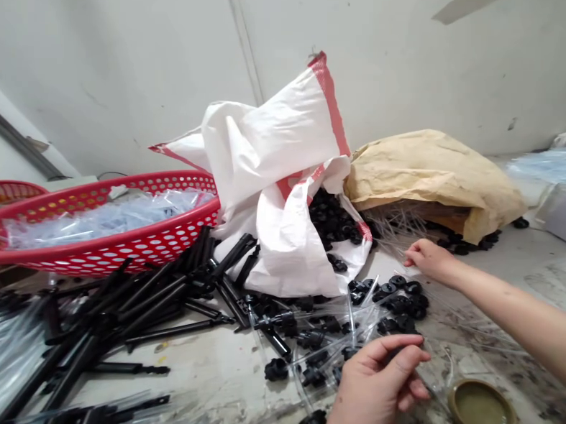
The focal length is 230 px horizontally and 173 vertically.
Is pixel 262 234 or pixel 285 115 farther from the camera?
pixel 285 115

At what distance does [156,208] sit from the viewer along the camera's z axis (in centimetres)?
62.7

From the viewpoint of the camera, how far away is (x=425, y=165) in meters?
0.49

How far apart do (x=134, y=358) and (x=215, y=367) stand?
11.6 centimetres

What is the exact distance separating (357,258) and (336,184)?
22.2cm

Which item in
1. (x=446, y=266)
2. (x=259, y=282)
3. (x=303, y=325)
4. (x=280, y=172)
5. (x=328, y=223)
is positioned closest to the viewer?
(x=446, y=266)

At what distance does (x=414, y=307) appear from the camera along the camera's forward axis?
29.9cm

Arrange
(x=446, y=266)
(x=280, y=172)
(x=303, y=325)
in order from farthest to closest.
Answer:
(x=280, y=172)
(x=303, y=325)
(x=446, y=266)

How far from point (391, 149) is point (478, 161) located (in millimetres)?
227

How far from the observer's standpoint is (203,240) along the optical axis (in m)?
0.47

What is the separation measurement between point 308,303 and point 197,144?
0.43 m

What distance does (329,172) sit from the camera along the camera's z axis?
52.9 centimetres

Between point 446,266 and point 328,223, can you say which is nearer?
point 446,266

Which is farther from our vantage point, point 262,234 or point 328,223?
point 328,223

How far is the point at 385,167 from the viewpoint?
1.517 feet

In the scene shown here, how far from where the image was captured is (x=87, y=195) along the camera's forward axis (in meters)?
0.71

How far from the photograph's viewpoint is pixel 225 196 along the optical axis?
1.519ft

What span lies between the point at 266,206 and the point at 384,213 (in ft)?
0.94

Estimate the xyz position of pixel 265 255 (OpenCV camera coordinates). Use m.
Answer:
(-0.022, 0.079, 0.316)

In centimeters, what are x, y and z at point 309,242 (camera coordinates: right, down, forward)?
(3.2, 4.9, 27.5)

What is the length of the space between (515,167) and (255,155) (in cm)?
111.2

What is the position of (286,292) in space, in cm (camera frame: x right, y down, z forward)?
(0.6, 16.6, 35.0)

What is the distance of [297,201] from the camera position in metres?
0.31
